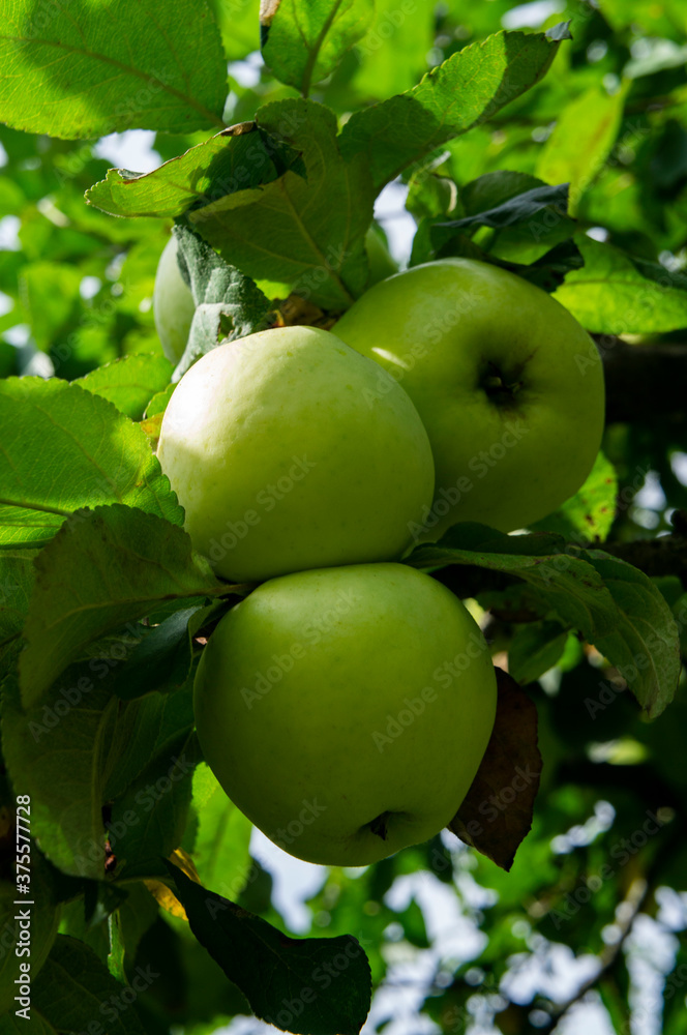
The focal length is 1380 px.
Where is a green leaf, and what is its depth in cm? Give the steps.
Position in the image: (446, 102)
Endpoints: (345, 156), (551, 38)
Size in the image = √((551 - 345)² + (156 - 38)²) = 237 px
Physical size ≈ 6.5 cm
Depth = focal length · physical size / size in the image = 1380 · 6.5 / 237 = 37.8 cm
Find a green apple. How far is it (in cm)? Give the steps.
Position in the image: (347, 709)
Endpoints: (264, 831), (434, 581)
Size in the image = √((434 - 264)² + (831 - 581)²) = 302 px
Physical size ≈ 7.0 cm
Depth = focal length · physical size / size in the image = 1380 · 7.0 / 302 = 32.0 cm
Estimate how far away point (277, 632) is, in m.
0.31
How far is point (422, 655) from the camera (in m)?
0.32
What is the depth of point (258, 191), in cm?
35.4
